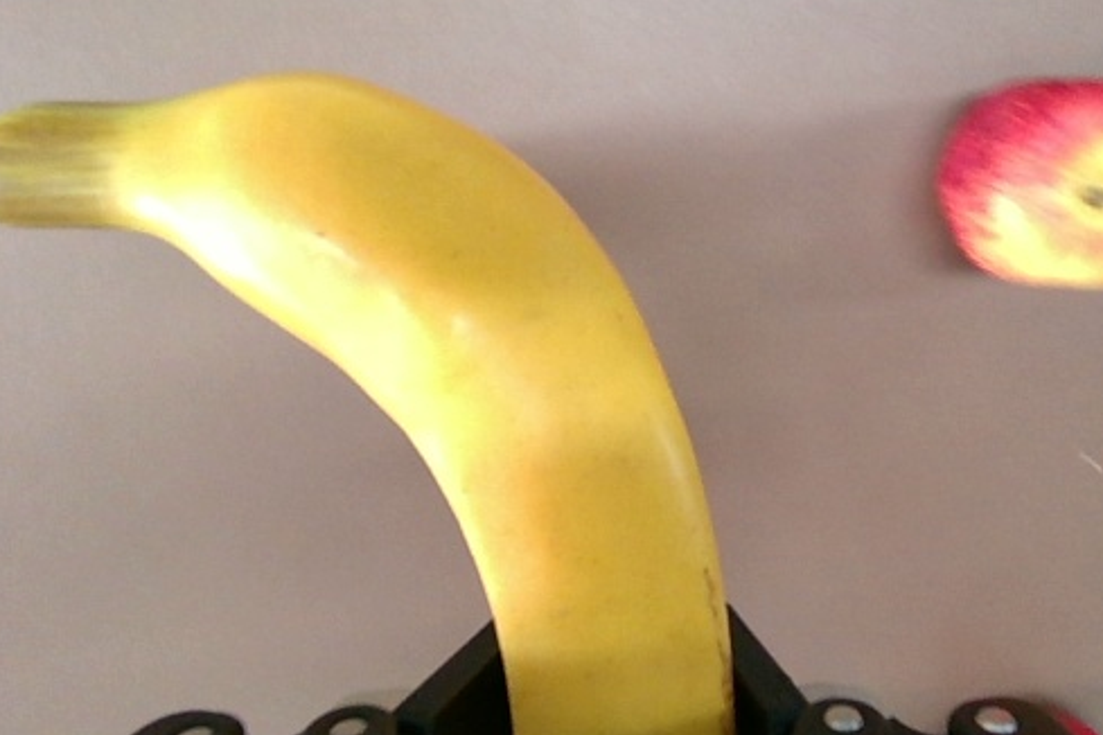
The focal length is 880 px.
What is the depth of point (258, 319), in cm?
31.1
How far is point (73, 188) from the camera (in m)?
0.120
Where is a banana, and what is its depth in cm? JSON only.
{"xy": [355, 213], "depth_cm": 10.8}
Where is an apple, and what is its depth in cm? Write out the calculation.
Pixel: (1070, 179)
Endpoints: (1071, 80), (1071, 285)
Size in pixels = 285 - 80 = 205 px
Real size ≈ 5.9 cm
Depth = focal length × real size / size in pixels = 880 × 5.9 / 205 = 25.3 cm
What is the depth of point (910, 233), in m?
0.313
